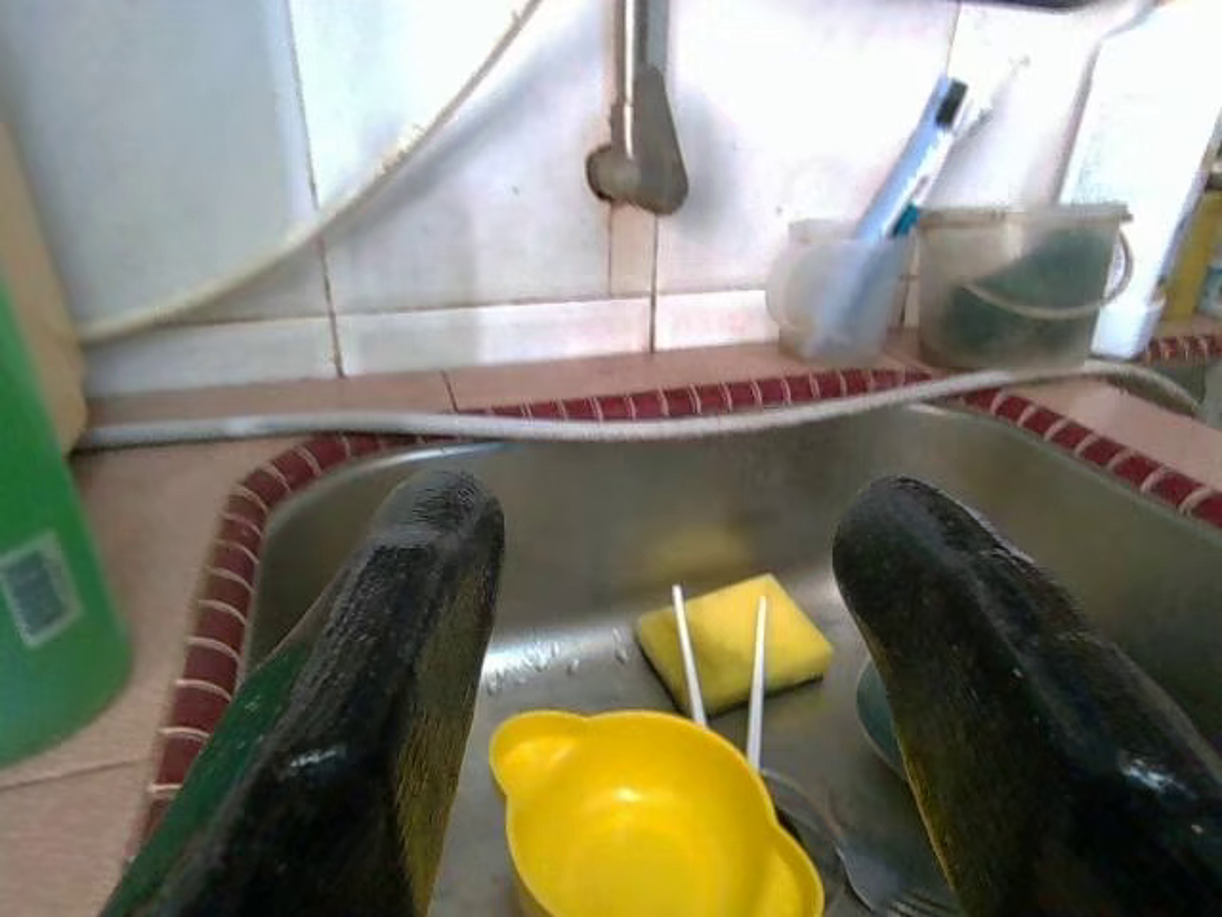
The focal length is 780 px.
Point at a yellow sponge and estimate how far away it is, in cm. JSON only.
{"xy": [736, 640], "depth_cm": 44.4}
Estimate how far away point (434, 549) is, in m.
0.08
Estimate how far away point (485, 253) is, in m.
0.44
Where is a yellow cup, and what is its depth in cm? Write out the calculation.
Position in the image: (650, 820)
Opposite edges: (506, 813), (774, 813)
Size in the image = 774 - 506 = 268 px
Real size ≈ 10.6 cm
Depth = focal length × real size / size in the image = 780 × 10.6 / 268 = 30.9 cm
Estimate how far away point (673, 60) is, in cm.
42.6
